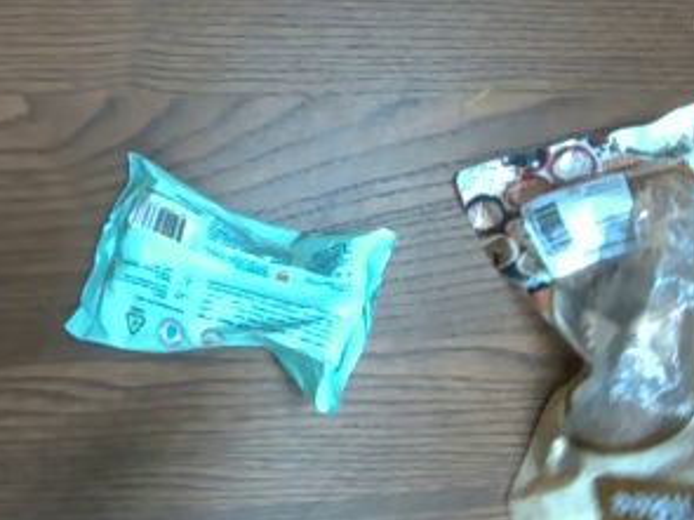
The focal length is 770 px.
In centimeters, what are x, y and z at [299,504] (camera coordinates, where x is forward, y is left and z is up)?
(36.4, 2.3, -11.4)

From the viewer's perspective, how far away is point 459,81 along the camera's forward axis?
384 millimetres

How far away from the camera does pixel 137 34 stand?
351 millimetres

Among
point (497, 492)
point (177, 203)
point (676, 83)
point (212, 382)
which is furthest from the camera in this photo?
point (676, 83)

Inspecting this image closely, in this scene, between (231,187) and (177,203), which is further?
(231,187)

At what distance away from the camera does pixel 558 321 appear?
39.2 centimetres

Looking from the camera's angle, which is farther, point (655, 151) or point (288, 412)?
point (655, 151)

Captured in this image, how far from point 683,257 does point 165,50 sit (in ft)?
0.931

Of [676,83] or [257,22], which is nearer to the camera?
[257,22]

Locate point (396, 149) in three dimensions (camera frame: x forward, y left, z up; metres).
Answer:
(0.376, -0.024, 0.055)

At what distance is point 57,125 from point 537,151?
0.235 m

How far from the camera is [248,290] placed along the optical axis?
32.7 centimetres

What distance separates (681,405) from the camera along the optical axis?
15.98 inches

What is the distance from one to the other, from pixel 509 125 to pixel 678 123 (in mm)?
95

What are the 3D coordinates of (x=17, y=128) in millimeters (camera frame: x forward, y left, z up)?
(339, 151, 60)

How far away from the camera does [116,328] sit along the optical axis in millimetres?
330

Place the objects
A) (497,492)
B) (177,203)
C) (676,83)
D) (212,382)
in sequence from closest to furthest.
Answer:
1. (177,203)
2. (212,382)
3. (497,492)
4. (676,83)

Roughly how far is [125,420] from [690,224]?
11.87 inches

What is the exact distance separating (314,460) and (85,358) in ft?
0.380

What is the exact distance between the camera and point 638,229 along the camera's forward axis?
15.86 inches

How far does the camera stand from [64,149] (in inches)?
13.50

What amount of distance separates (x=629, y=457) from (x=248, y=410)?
7.67 inches

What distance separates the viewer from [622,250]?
0.400 metres
